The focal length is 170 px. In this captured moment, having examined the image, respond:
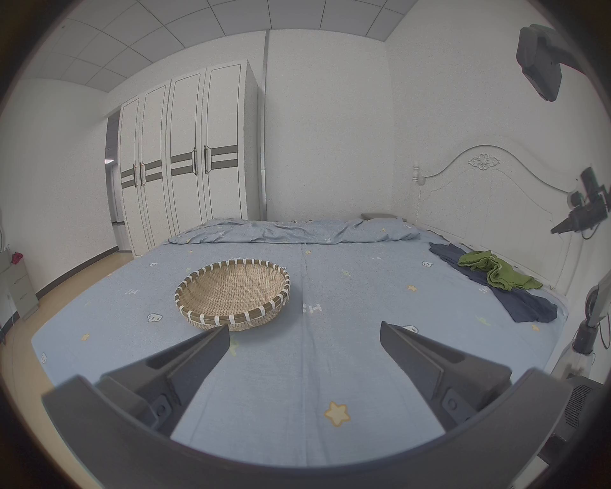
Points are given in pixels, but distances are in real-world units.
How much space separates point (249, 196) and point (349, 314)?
135.8 centimetres

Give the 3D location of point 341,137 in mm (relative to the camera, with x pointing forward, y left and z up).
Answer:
(1654, -406, 1220)

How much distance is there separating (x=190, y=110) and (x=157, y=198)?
2.905ft

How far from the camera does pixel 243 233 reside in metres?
0.911

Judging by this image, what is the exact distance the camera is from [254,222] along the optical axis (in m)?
1.139

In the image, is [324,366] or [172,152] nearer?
[324,366]

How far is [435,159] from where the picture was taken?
1027mm

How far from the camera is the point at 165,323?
30.3 cm

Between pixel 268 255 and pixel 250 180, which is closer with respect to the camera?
pixel 268 255

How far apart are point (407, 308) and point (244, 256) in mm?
646

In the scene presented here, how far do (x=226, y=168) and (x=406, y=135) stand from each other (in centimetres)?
180.6

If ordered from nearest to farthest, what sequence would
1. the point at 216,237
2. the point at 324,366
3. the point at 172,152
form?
the point at 324,366
the point at 216,237
the point at 172,152

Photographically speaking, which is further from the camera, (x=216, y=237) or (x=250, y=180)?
(x=250, y=180)

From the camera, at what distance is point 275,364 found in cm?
24.7

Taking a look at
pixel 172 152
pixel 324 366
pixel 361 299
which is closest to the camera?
pixel 324 366

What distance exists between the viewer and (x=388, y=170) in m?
1.789

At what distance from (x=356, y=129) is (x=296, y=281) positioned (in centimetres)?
192.8

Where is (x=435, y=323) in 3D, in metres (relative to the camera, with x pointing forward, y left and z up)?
(0.311, -0.315, -0.191)

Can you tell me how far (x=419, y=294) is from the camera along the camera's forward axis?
1.401ft

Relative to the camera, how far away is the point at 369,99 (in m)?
1.486

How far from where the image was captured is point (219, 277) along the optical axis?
46.8cm

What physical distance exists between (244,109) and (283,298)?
1527 mm

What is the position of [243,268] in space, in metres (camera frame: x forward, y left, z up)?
(0.501, 0.196, -0.077)
